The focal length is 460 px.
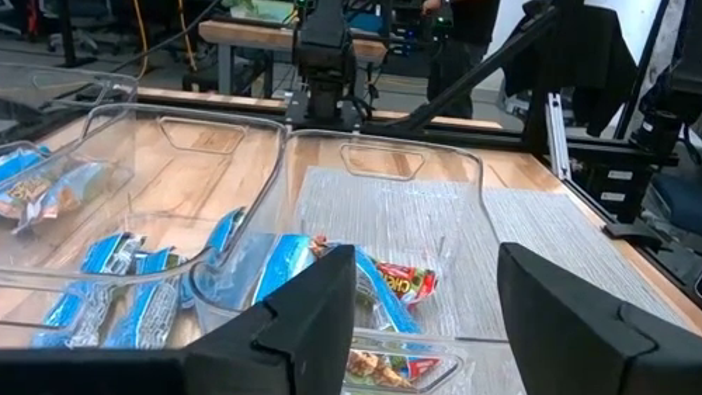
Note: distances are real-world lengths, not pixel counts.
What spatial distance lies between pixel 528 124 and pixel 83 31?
3.835 m

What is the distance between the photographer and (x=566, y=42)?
0.681 meters

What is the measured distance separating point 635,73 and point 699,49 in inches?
85.58

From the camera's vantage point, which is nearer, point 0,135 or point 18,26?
point 0,135

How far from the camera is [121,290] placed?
1.090ft

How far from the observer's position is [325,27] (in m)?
0.664

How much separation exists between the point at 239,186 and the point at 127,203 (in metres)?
0.120

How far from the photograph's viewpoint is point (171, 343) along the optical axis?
0.978 ft

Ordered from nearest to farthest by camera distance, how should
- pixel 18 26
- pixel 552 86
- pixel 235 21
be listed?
pixel 552 86, pixel 235 21, pixel 18 26

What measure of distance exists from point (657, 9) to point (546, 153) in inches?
108.24

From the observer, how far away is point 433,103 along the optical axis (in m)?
0.744

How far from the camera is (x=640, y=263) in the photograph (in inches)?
18.07

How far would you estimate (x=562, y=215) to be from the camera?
54.8 cm

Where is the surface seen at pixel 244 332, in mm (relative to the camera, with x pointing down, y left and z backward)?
(19, 15, -67)

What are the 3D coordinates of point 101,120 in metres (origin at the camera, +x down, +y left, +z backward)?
(-0.119, 0.381, -0.727)

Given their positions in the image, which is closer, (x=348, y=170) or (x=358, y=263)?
(x=358, y=263)

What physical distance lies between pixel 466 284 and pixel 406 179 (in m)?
0.235

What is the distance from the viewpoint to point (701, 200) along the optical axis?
1.655 m

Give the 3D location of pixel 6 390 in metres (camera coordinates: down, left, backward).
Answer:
(0.015, 0.027, -0.038)

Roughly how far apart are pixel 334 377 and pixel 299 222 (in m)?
0.392

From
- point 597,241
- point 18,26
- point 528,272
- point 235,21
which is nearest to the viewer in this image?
point 528,272

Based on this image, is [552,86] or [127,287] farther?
[552,86]

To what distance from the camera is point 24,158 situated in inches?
21.05
